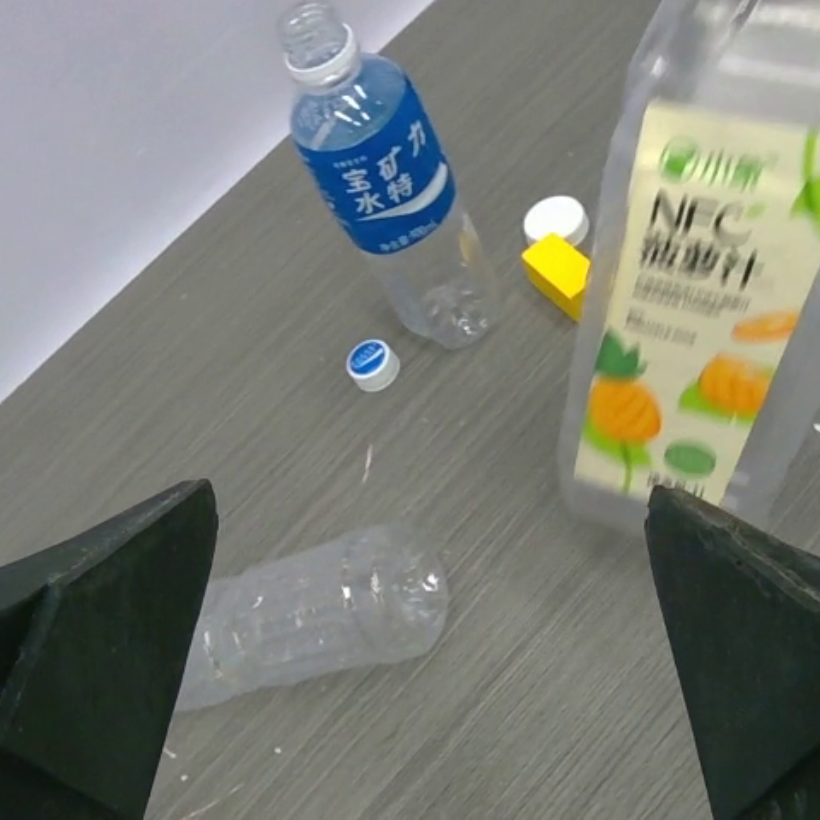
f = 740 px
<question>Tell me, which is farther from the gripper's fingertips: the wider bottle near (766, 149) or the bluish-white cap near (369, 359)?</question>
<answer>bluish-white cap</answer>
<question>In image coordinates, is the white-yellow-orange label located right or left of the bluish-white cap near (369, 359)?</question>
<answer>right</answer>
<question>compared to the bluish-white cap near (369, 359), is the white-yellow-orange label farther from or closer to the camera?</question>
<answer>closer</answer>
